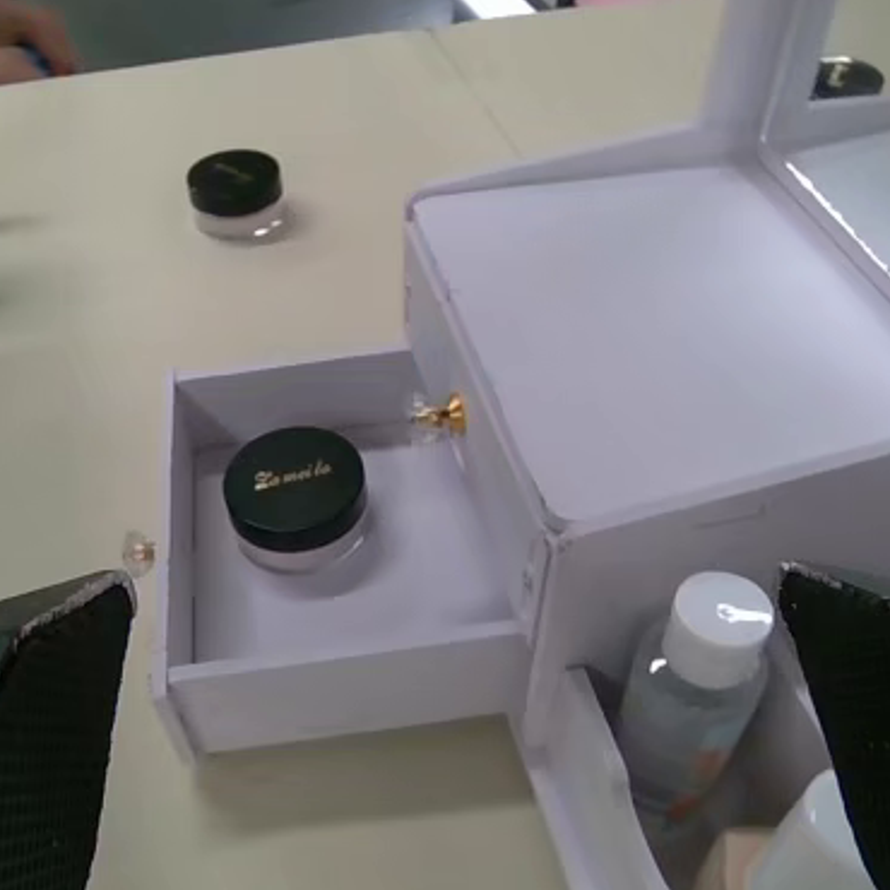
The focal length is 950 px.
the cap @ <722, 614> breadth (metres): 0.022
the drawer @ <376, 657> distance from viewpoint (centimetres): 29.6
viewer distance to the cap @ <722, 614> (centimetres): 22.9
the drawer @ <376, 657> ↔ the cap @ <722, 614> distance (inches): 4.3
